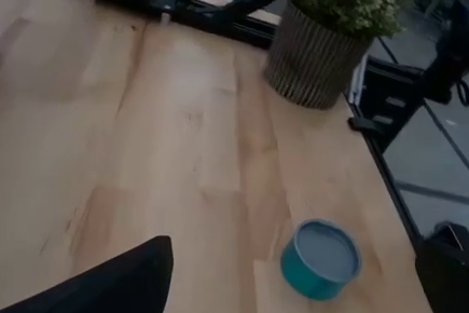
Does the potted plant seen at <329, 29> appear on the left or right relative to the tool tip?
Looks like right.
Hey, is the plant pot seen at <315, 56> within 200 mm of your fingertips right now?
no
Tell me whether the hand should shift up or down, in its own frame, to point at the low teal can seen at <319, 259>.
Shift down.
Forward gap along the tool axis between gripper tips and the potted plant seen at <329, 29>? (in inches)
15 in forward.
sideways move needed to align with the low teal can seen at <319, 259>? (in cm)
From here, 3 cm right.
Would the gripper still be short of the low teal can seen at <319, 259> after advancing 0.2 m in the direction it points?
no
